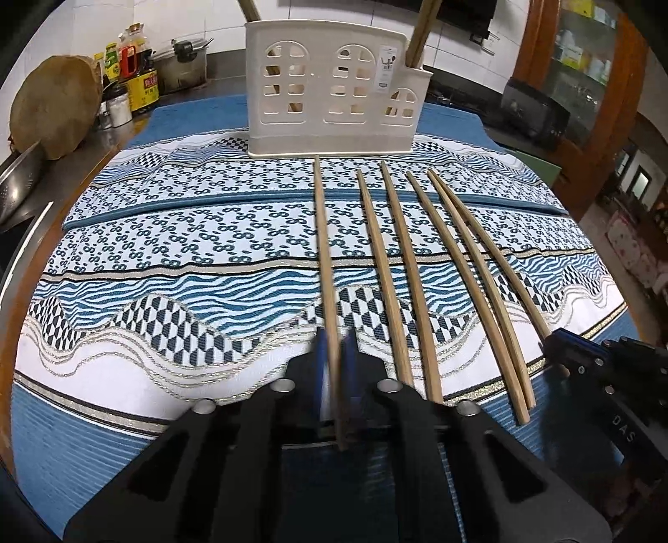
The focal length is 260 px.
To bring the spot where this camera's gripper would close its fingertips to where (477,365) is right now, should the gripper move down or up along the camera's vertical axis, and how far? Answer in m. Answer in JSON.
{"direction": "down", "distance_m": 0.022}

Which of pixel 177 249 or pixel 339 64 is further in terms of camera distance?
pixel 339 64

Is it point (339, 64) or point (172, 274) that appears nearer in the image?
point (172, 274)

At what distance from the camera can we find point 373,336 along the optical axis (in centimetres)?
13.5

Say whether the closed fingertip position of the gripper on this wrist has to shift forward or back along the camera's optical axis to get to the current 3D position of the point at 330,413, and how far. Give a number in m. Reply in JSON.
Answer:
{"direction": "back", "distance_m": 0.025}

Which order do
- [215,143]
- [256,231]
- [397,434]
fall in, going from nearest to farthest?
[397,434]
[256,231]
[215,143]

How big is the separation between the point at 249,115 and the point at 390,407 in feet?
0.838

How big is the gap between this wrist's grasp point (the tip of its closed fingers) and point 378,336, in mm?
23

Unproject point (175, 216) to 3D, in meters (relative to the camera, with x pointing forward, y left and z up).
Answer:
(0.175, 0.130, 0.043)

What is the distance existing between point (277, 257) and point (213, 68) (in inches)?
40.66

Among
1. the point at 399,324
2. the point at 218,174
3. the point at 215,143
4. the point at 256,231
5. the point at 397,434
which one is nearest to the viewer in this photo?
the point at 397,434

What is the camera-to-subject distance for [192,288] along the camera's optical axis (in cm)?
13.8

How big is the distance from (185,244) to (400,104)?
0.799 feet

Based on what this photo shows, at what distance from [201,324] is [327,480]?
0.103 m

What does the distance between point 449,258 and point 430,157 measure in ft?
0.580

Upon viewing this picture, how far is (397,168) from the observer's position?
249 millimetres

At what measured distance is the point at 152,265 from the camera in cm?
14.4

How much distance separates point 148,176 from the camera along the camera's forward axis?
207 mm

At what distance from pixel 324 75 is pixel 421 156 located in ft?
0.510

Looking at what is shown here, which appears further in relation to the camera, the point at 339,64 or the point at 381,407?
the point at 339,64

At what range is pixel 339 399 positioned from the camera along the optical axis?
11.0 centimetres

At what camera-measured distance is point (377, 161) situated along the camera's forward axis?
25.6 cm

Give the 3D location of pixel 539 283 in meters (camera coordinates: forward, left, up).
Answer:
(0.177, -0.179, -0.012)

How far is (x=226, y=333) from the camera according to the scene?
12.5 centimetres

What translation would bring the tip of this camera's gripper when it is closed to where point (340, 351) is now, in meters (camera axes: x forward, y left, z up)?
(-0.006, -0.002, -0.005)

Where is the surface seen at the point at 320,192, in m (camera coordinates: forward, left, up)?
(0.203, 0.014, 0.063)

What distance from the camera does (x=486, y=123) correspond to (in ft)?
2.217
